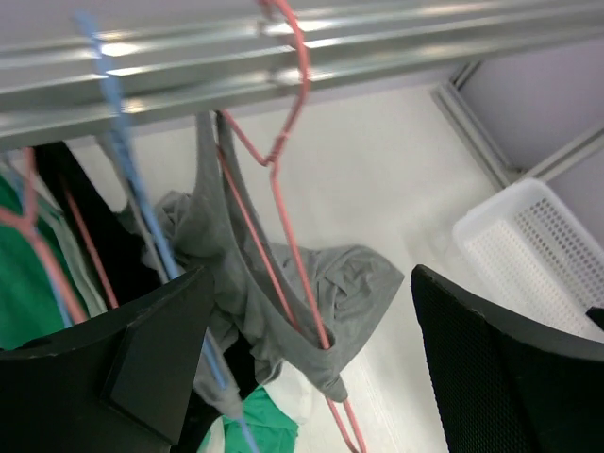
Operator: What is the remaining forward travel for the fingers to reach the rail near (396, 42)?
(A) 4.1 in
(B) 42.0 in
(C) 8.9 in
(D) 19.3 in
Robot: A
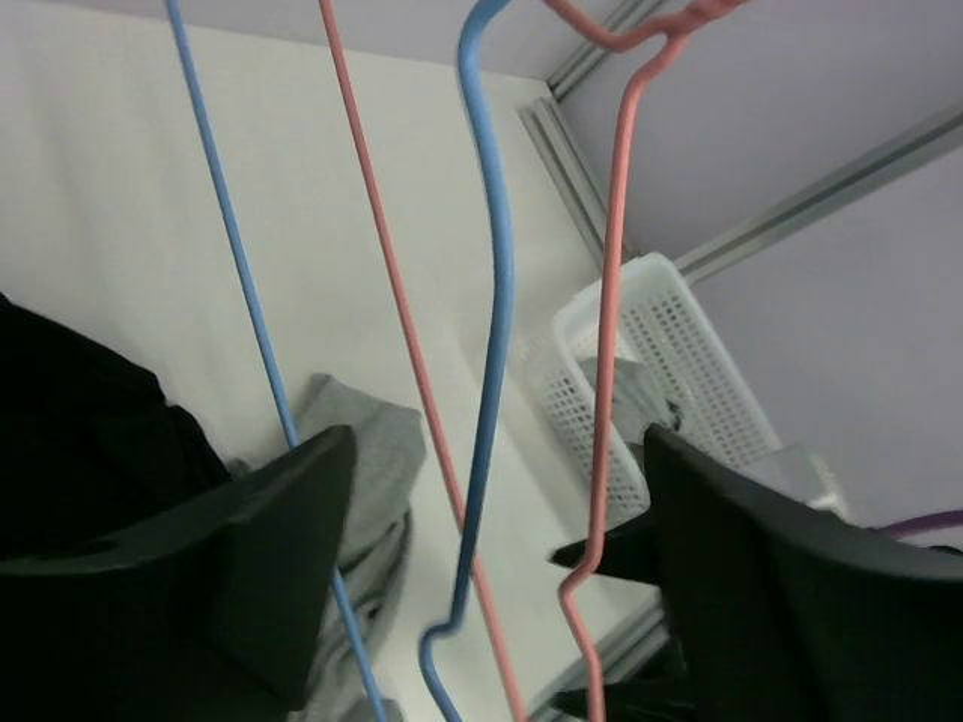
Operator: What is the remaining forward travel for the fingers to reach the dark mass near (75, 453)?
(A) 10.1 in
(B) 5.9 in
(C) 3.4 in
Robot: C
